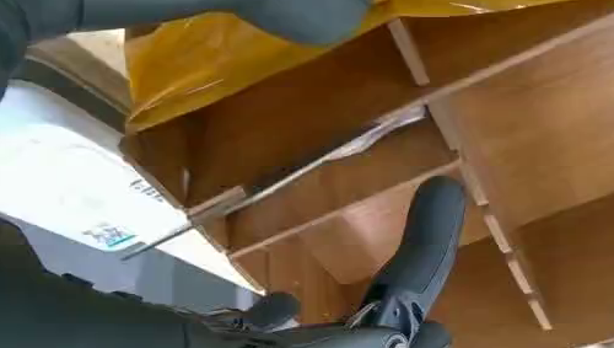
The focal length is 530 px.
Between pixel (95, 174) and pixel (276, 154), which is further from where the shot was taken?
pixel (95, 174)
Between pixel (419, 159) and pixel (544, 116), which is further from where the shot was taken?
pixel (544, 116)
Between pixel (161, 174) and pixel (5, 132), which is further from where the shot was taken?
pixel (5, 132)
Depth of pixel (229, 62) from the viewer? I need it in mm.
169
